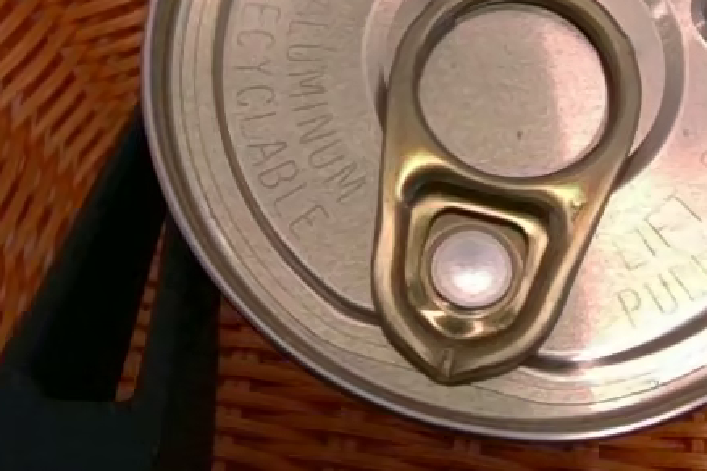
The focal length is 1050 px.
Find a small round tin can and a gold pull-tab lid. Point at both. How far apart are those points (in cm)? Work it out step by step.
Small round tin can: at (531, 55), depth ~ 9.3 cm
Gold pull-tab lid: at (481, 233), depth ~ 8.8 cm
Offset in the image plane ~ 1.6 cm
Depth offset = 9.3 - 8.8 = 0.5 cm
Distance = sqrt(offset in the image plane**2 + depth offset**2) = sqrt(1.6**2 + 0.5**2) = 1.7 cm
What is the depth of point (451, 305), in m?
0.09
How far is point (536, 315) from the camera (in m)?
0.09
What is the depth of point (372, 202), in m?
0.09
